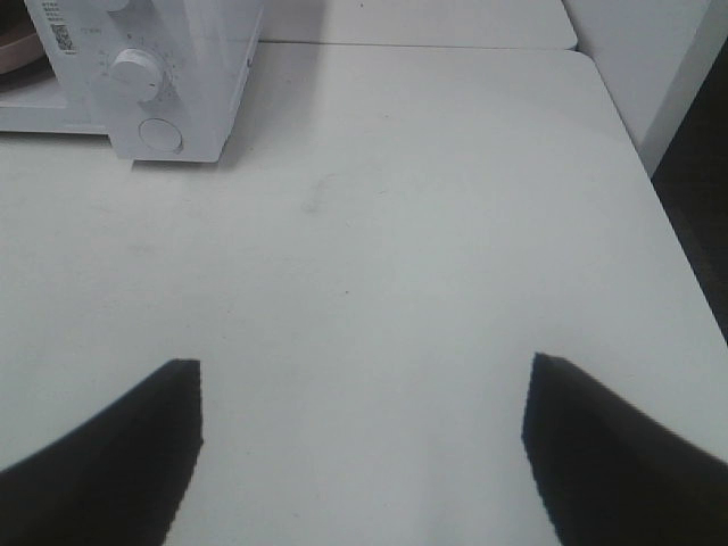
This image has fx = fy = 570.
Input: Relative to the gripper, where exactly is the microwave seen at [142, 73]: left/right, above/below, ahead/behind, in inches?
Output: 6.3 to the left, 1.7 up, 13.9 forward
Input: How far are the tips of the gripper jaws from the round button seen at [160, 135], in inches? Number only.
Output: 17.1
